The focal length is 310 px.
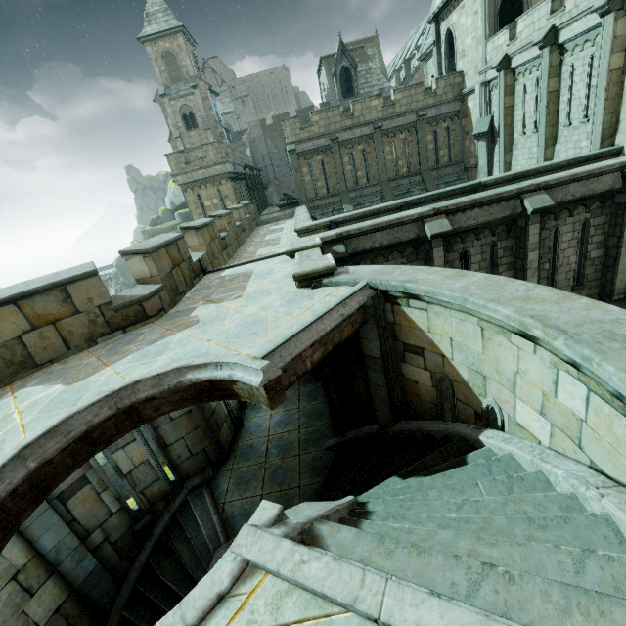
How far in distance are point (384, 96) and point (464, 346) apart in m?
42.1

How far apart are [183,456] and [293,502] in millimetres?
3047

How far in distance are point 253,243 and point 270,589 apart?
15.7 m

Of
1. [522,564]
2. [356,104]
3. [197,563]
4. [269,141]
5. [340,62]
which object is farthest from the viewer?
[269,141]

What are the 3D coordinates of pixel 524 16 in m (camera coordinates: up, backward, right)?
(14.84, -15.65, 10.59)

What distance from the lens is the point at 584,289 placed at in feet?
38.8

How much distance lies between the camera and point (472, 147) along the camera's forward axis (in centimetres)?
2273

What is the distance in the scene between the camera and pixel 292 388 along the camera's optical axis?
11.0 meters

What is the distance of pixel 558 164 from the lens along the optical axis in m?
12.8

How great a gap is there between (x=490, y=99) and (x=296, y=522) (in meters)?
25.9

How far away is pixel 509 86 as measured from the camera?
17781mm

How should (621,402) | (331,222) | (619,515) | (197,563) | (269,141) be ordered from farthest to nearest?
(269,141) → (331,222) → (197,563) → (621,402) → (619,515)

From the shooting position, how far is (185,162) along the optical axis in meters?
22.2

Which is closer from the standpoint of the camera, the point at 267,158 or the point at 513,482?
the point at 513,482

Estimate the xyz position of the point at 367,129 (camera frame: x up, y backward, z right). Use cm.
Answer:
(1339, -2284, 396)

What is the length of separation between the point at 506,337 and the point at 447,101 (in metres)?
24.9

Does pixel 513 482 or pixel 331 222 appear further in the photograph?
pixel 331 222

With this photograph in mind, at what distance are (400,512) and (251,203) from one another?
23846 millimetres

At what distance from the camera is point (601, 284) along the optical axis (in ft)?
38.4

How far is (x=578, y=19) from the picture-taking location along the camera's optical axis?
13.1 m

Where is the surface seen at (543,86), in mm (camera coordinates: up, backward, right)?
(10965, -15156, 11154)

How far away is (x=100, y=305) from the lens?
629 cm
